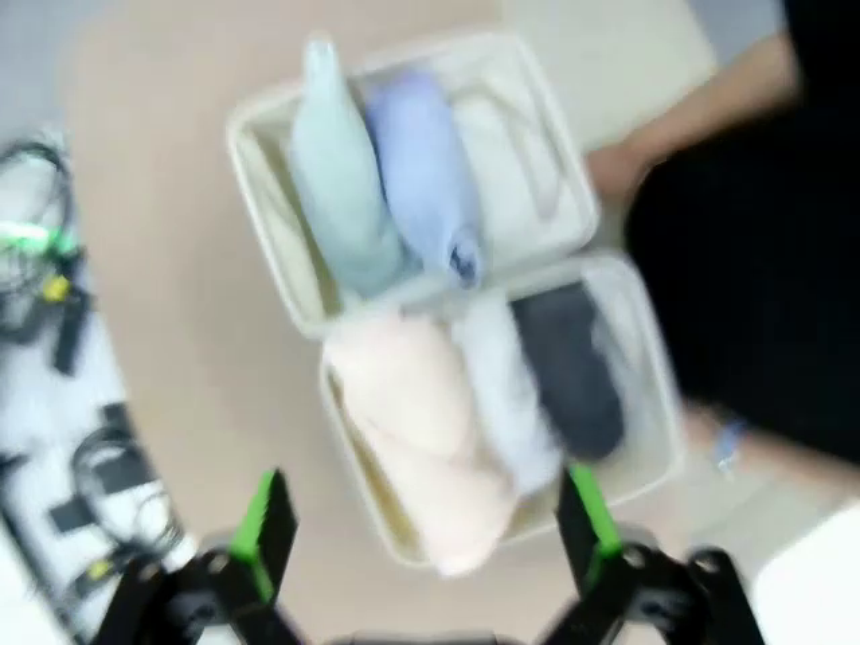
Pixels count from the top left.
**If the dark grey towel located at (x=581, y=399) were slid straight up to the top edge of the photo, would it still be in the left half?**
No

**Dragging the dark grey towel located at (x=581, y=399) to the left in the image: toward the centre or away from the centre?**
Toward the centre

